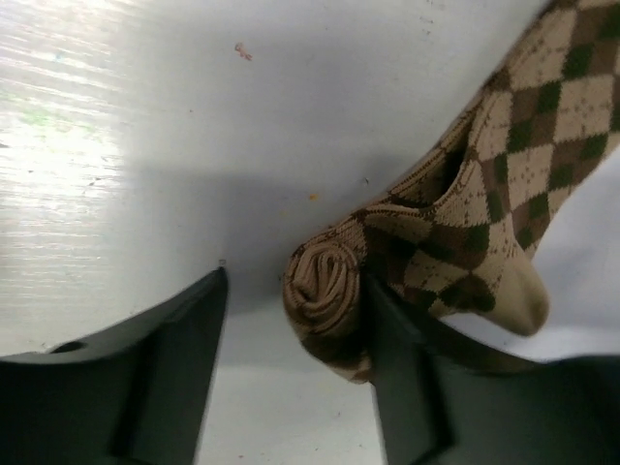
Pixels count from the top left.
Is it more than 26 centimetres from the camera to the surface at (549, 201)? Return a boolean.
false

Checking: how far is the surface at (553, 118) from my camera right now?
15.0 centimetres

I want to know how far the surface at (461, 155) is from the camera.
14.8 centimetres

